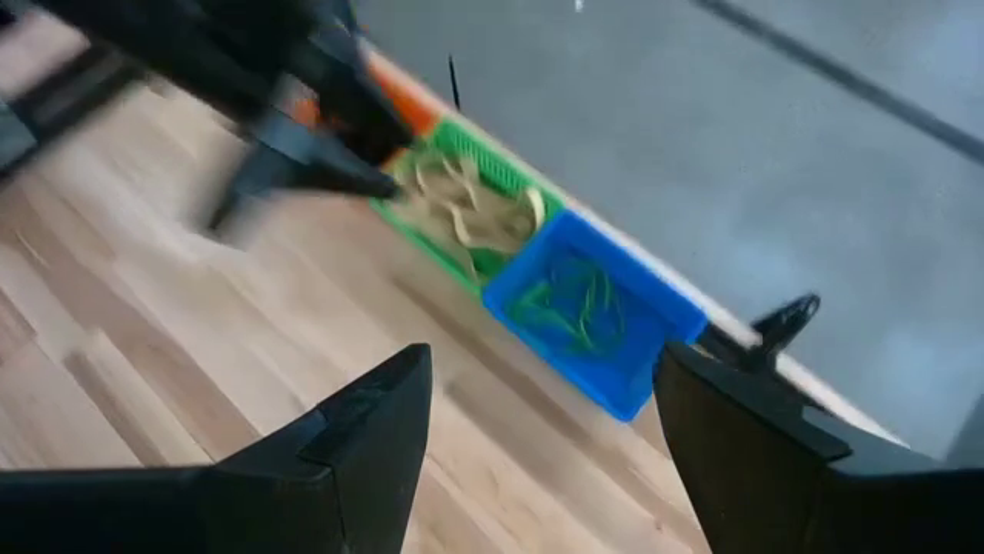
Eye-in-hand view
remaining end effector advance to the green basket at x=449, y=139?
1. 40.9 cm 2. 89.6 cm

1.

How far is the blue basket at x=643, y=316 from the end effector fingertips?
1. 100.2 cm 2. 36.8 cm 3. 60.7 cm

2.

In the wrist cam, what up/down offset separates the end effector's pointing axis from the green basket at x=449, y=139?

up by 1.1 cm

